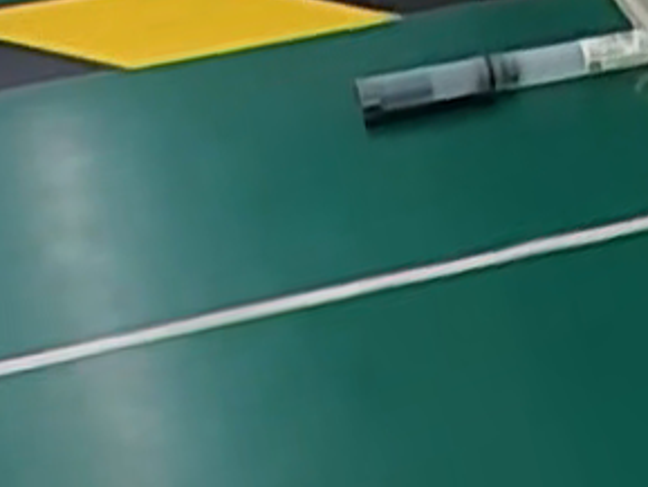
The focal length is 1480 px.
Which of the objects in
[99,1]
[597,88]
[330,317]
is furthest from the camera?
[99,1]

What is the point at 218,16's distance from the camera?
0.44 meters

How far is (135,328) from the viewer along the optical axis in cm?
35.0

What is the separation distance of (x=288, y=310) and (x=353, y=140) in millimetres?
62

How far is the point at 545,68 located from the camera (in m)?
0.41

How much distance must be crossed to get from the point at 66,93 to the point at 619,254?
0.540 ft

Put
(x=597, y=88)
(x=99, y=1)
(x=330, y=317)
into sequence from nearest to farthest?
(x=330, y=317)
(x=597, y=88)
(x=99, y=1)

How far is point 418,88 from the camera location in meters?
0.40

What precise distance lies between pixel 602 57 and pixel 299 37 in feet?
0.30

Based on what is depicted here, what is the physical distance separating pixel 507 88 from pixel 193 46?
0.10 m

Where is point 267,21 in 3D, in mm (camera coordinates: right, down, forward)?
(-17, -66, 438)

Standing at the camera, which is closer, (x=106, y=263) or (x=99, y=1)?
(x=106, y=263)

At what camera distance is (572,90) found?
0.40 meters

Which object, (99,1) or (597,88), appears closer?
(597,88)

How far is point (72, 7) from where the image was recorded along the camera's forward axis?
446 millimetres

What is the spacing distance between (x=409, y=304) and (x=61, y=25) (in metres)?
0.15

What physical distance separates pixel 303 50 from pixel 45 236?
4.04 inches

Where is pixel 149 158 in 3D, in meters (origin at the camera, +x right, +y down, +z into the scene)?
(-0.047, -0.023, 0.398)

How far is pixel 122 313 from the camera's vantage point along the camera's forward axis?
352mm

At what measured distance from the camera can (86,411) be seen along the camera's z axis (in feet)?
1.10

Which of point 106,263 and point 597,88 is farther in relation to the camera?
point 597,88

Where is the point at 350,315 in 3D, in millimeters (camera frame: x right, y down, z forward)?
(6, 17, 351)

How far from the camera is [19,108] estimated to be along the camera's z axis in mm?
420
